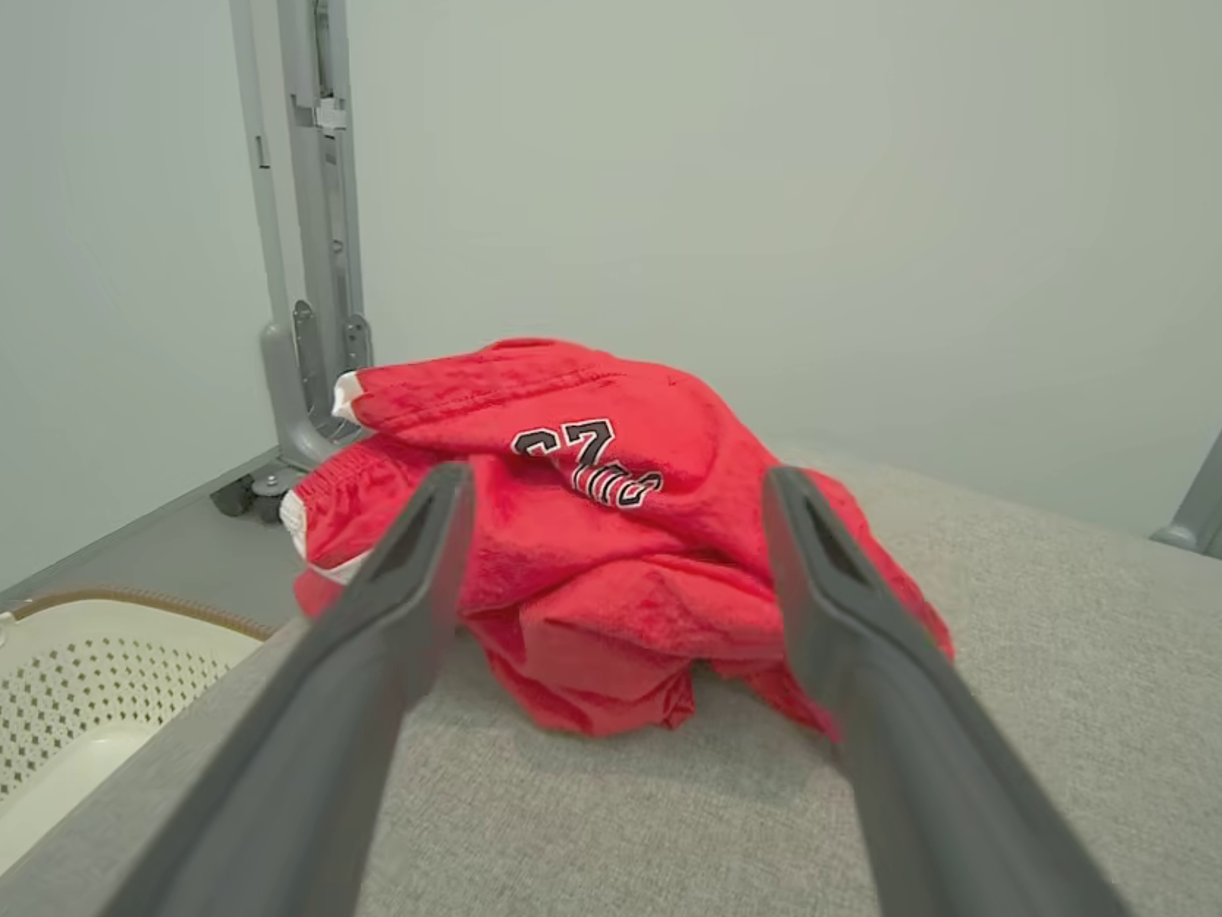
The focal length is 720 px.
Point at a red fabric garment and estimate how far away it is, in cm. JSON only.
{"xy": [618, 572], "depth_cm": 21.9}
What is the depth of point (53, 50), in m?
0.580
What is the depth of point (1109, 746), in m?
0.261
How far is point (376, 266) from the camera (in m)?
0.937
